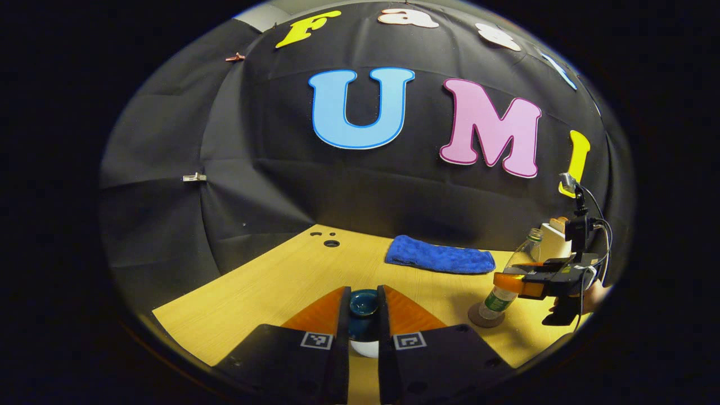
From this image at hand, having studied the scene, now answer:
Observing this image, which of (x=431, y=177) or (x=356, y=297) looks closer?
(x=356, y=297)

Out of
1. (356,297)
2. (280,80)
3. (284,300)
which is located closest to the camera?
(356,297)

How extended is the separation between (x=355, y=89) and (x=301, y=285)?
63.4 centimetres

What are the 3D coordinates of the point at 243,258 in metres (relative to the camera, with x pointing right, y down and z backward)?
(-0.522, 0.269, -0.641)

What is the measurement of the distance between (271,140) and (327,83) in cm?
31.7

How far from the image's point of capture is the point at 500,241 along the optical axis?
48.7cm

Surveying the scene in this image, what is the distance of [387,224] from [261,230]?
0.530 meters

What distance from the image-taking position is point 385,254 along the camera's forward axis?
537mm

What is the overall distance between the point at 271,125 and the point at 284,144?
0.112 metres

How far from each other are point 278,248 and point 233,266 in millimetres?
356

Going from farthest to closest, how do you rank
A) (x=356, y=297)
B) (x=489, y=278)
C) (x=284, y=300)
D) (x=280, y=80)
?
(x=280, y=80), (x=489, y=278), (x=284, y=300), (x=356, y=297)

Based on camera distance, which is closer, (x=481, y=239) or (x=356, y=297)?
(x=356, y=297)

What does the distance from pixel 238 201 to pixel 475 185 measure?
87.0 centimetres

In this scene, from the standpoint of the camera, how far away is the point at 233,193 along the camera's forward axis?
23.50 inches

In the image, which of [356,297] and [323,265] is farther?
[323,265]

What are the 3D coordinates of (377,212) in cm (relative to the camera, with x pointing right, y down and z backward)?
(5.7, 2.9, -59.8)

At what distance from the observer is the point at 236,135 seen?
1.841 feet

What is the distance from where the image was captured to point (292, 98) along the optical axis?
0.495m

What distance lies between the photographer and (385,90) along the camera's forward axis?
16.65 inches

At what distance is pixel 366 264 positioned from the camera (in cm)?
47.7

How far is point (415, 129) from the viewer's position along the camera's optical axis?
1.492ft

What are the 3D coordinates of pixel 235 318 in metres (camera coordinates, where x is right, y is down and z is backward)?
(-0.234, 0.240, -0.205)

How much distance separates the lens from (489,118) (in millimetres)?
361
